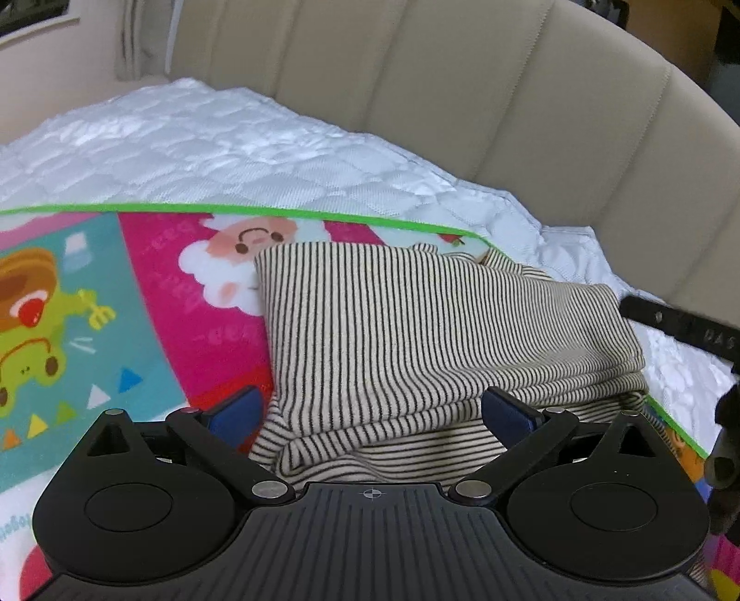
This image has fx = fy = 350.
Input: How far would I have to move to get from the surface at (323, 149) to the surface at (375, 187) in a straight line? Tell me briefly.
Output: Taking depth into account, the surface at (323, 149) and the surface at (375, 187) are 10.2 centimeters apart.
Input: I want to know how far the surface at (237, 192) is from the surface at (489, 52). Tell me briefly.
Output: The surface at (237, 192) and the surface at (489, 52) sit about 37.8 centimeters from each other.
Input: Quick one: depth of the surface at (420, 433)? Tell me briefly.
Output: The surface at (420, 433) lies at roughly 15.1 centimeters from the camera.
